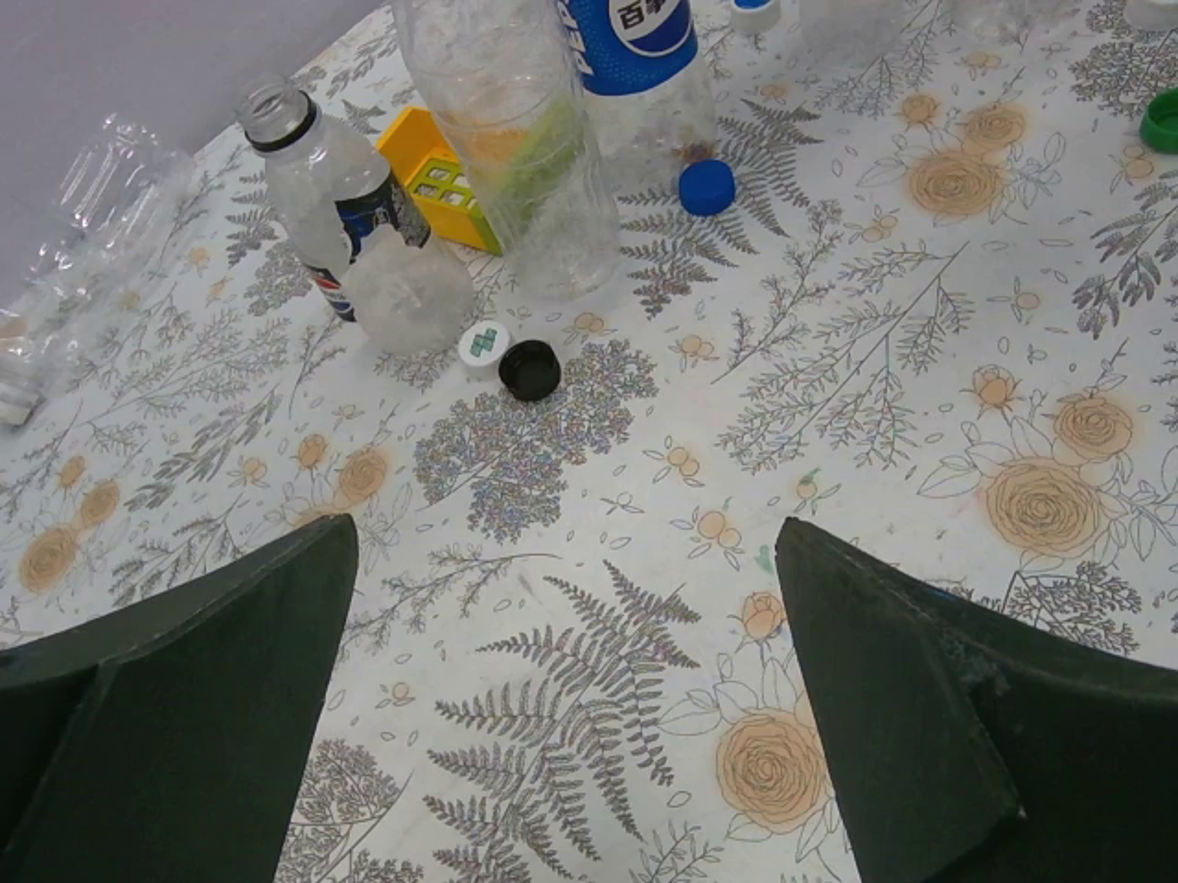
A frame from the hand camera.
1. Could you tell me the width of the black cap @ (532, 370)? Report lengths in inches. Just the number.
1.2
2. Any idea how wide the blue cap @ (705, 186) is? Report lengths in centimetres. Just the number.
3.0
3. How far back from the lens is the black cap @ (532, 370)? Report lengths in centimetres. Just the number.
37.3
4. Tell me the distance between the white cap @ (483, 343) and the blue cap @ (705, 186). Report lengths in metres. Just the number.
0.145
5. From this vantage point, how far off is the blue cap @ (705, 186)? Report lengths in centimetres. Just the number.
38.5
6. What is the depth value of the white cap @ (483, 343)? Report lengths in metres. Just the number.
0.378
